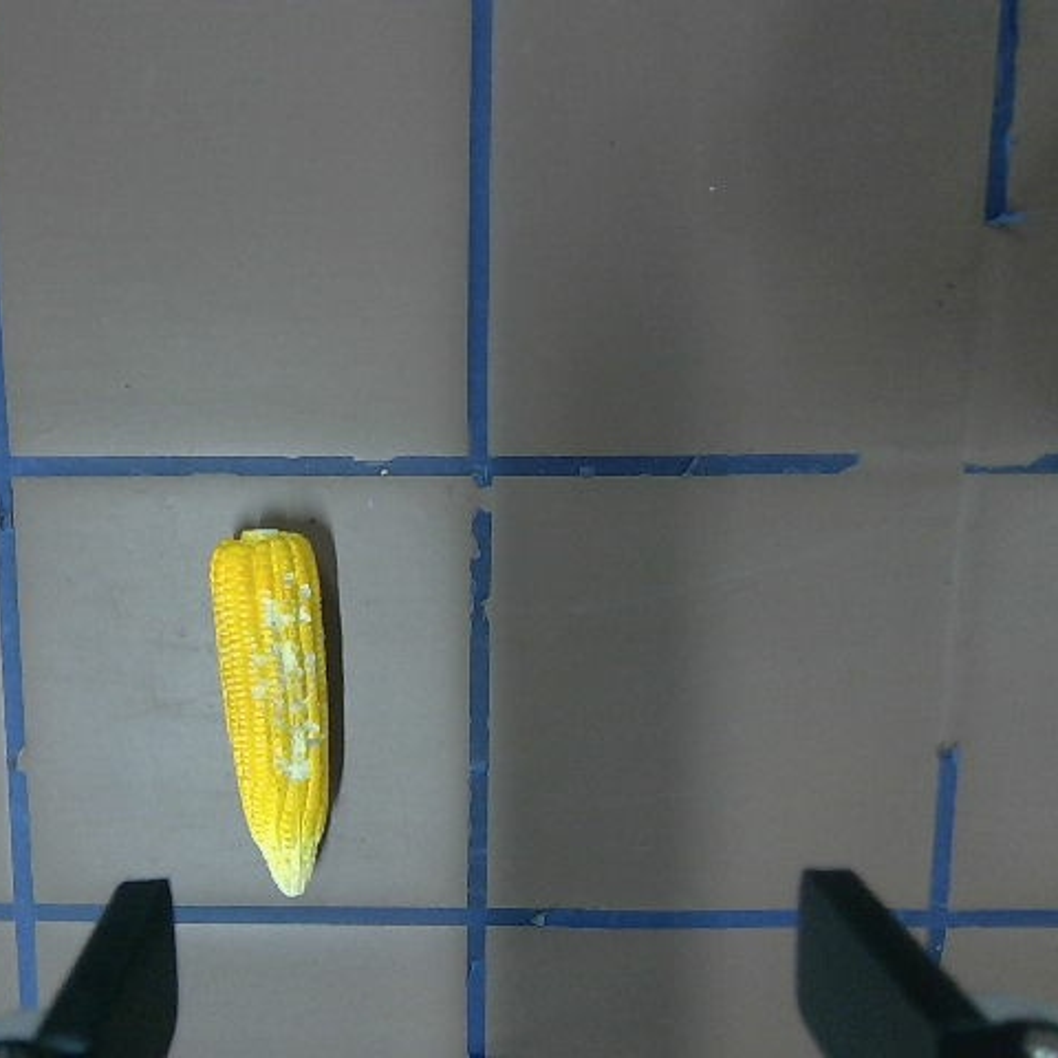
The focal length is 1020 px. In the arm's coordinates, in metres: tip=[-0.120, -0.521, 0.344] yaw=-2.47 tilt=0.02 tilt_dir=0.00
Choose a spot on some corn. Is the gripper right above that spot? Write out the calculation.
Corn: at (267, 611)
Spot straight below the gripper: (438, 575)
Error right in the image ≈ -0.079 m
Error up in the image ≈ -0.008 m
Image right, in the arm's axes = (cos(yaw), sin(yaw)) = (cos(-2.47), sin(-2.47)) = (-0.783, -0.622)
Image up, in the arm's axes = (-sin(yaw), cos(yaw)) = (0.622, -0.783)
Move = error right * image right + error up * image up = -0.079 * (-0.783, -0.622) + (-0.008) * (0.622, -0.783) = (0.057, 0.055) m
Target = tip + move = (-0.120, -0.521) + (0.057, 0.055) = (-0.063, -0.466) m
Length of the move = sqrt(0.057^2 + 0.055^2) = 0.079 m
Lined up (within 0.02 m)? 0.079 >= 0.02, so no
